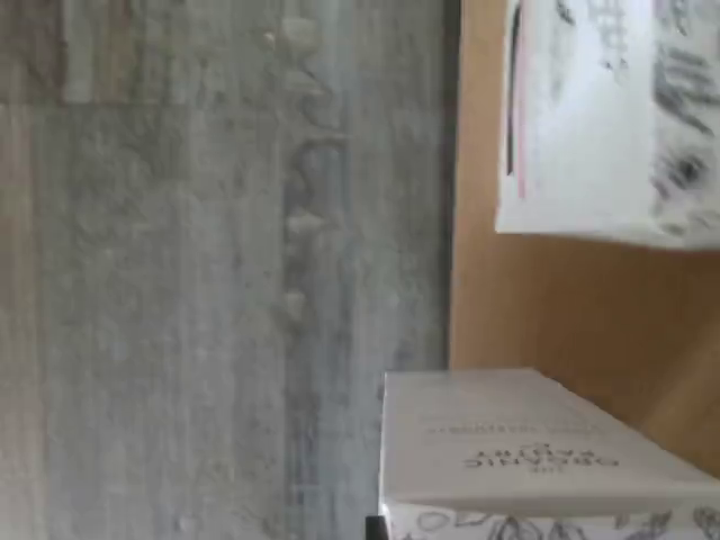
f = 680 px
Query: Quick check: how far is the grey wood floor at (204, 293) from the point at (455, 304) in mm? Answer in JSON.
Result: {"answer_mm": 155}
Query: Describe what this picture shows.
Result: A slightly blurry view from above shows two white printed boxes at the right, over a brown cardboard surface beside a wood-look floor.
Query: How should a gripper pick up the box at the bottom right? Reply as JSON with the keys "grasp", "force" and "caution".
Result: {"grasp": "close on two opposite sides of the box", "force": "gentle", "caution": "avoid crushing the sides or knocking the other box nearby"}
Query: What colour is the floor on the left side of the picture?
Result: Mostly grey
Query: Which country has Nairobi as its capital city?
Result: Nairobi is the capital of Kenya.
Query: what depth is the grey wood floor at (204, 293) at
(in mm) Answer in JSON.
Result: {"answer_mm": 403}
